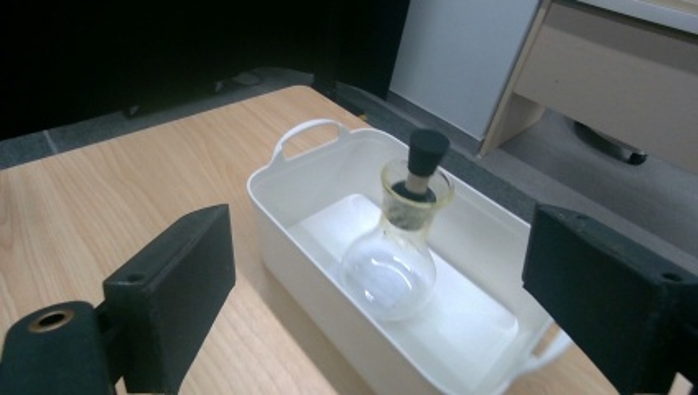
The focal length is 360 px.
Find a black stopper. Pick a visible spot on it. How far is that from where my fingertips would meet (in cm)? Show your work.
Where the fingertips would meet: at (376, 218), depth ≈ 11.2 cm
Black stopper: at (430, 144), depth ≈ 23.5 cm
Forward = object depth - fingertip depth = 23.5 - 11.2 = 12.3 cm
Right of the fingertips ≈ 4.5 cm
Down from the fingertips ≈ -4.1 cm
Total distance = sqrt(forward^2 + right^2 + down^2) = sqrt(12.3^2 + 4.5^2 + (-4.1)^2) = 13.7 cm
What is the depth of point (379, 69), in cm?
184.0
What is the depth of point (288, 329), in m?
0.319
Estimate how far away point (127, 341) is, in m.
0.061
